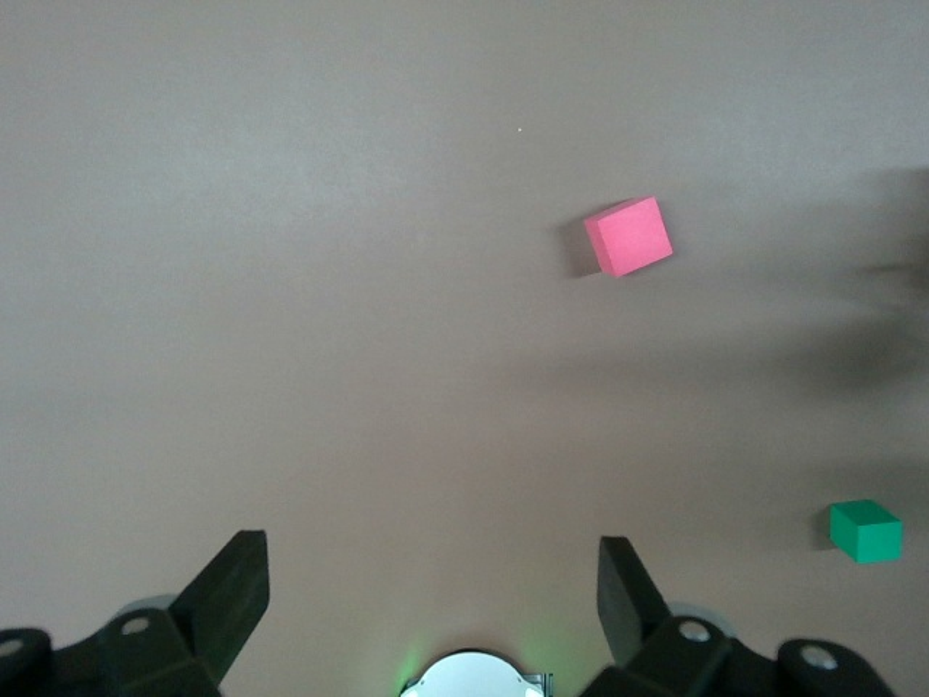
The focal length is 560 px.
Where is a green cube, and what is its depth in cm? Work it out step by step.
Pixel: (865, 530)
Endpoints: (866, 500), (866, 562)
Size in pixels = 562 - 500 = 62 px
Actual size ~ 7.3 cm
Depth = focal length * actual size / size in pixels = 560 * 7.3 / 62 = 65.9 cm
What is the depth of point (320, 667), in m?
0.735
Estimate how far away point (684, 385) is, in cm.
64.1
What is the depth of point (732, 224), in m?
0.598
